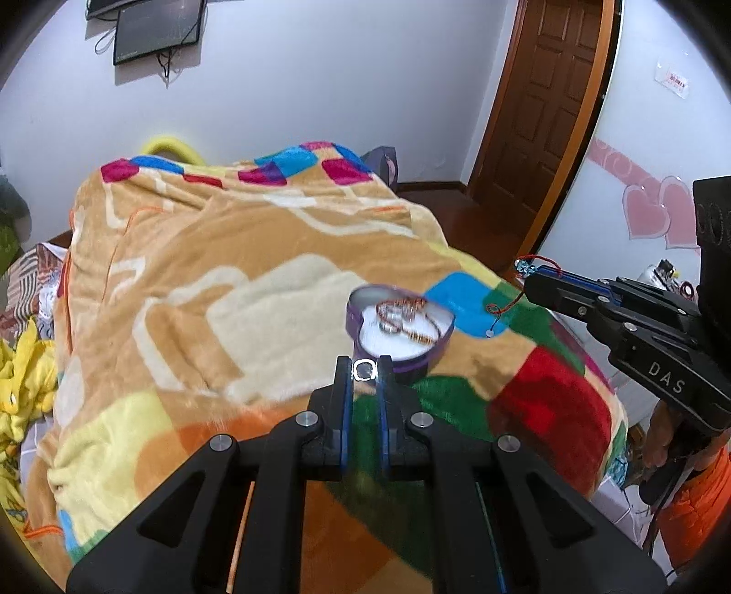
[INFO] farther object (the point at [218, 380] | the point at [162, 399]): point at [218, 380]
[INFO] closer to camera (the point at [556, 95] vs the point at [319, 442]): point at [319, 442]
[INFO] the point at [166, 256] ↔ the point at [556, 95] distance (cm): 203.7
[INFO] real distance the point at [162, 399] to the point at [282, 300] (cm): 15.8
